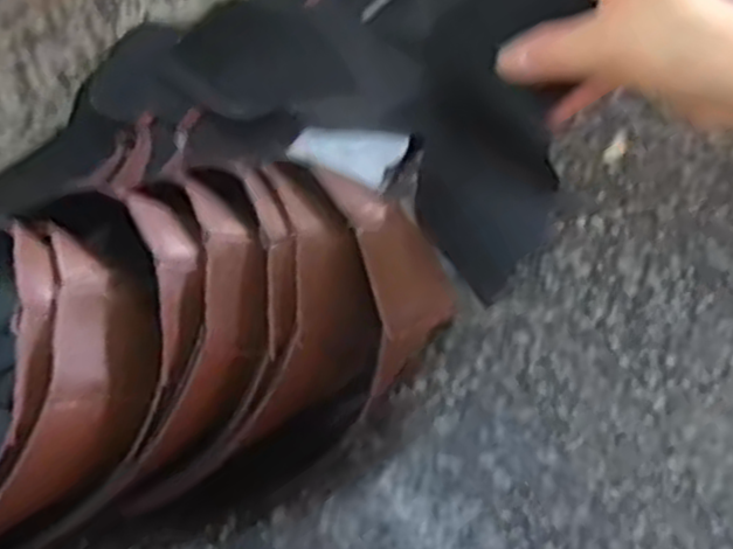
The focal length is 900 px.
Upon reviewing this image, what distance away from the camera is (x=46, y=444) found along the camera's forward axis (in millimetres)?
385

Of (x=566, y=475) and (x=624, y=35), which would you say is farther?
(x=566, y=475)

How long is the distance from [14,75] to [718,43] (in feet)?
1.307

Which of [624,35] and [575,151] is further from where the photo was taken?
[575,151]

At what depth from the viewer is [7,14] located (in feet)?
1.730

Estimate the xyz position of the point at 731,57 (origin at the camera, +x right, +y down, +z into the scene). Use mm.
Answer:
(149, -88, 349)

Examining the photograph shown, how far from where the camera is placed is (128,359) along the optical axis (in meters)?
0.411

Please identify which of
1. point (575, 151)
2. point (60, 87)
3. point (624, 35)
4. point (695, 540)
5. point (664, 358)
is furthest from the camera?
point (60, 87)

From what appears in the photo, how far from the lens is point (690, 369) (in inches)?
17.12

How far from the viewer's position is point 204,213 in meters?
0.434

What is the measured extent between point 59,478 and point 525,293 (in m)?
0.234

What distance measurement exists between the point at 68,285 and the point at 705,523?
0.305 metres

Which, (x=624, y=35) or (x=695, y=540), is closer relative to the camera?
(x=624, y=35)

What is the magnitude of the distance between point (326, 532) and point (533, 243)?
0.182m

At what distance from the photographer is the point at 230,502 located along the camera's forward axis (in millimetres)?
443

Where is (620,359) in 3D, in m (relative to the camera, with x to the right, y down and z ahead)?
(0.130, 0.043, 0.444)

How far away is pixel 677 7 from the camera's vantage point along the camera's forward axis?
35.5 centimetres

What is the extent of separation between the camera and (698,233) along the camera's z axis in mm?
467

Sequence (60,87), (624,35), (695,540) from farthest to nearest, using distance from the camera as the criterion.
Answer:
(60,87) > (695,540) > (624,35)

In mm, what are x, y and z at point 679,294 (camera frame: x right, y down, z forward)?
(165, 11, 454)

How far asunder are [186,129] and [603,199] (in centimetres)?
24.4

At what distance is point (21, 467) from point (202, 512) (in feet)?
0.309

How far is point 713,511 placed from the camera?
15.82 inches
